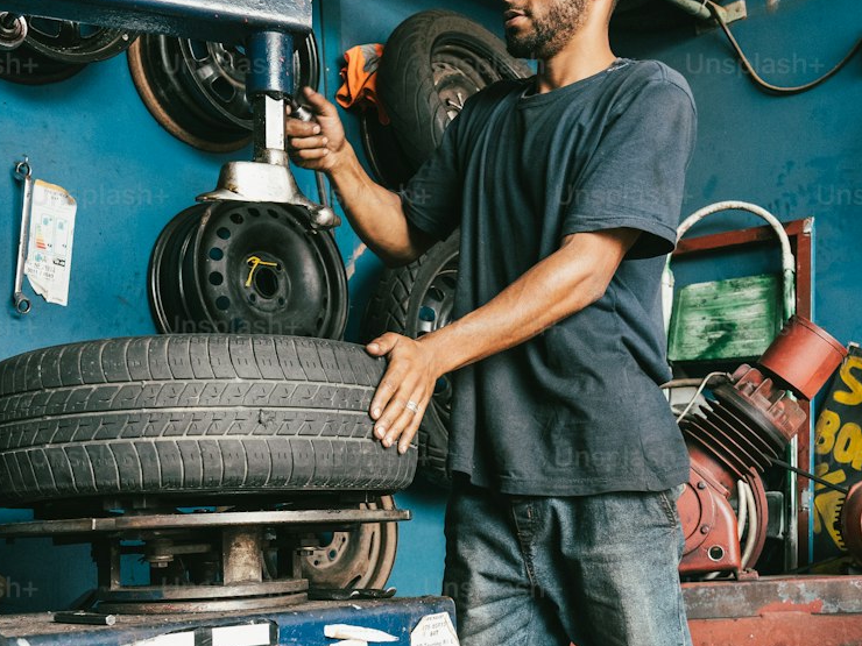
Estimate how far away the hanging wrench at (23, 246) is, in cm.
275.2
